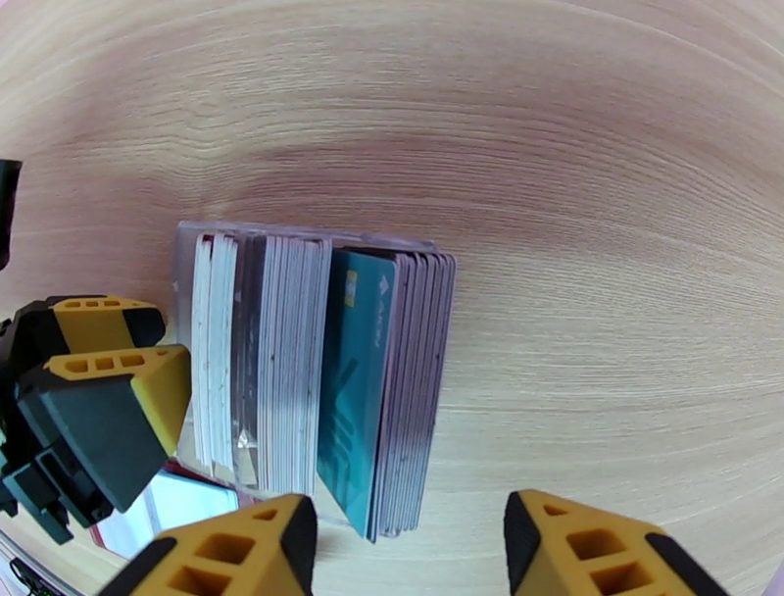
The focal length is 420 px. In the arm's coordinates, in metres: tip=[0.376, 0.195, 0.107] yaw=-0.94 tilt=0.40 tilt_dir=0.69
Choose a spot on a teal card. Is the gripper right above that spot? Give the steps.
Teal card: at (358, 387)
Where the gripper would land: (415, 472)
Error right in the image ≈ -0.016 m
Error up in the image ≈ 0.024 m
Image right, in the arm's axes = (cos(yaw), sin(yaw)) = (cos(-0.94), sin(-0.94)) = (0.590, -0.808)
Image up, in the arm's axes = (-sin(yaw), cos(yaw)) = (0.808, 0.590)
Move = error right * image right + error up * image up = -0.016 * (0.590, -0.808) + 0.024 * (0.808, 0.590) = (0.010, 0.027) m
Goal = tip + move = (0.376, 0.195) + (0.010, 0.027) = (0.386, 0.222) m
Distance to move = sqrt(0.010^2 + 0.027^2) = 0.029 m
Lined up (within 0.02 m)? 0.029 >= 0.02, so no
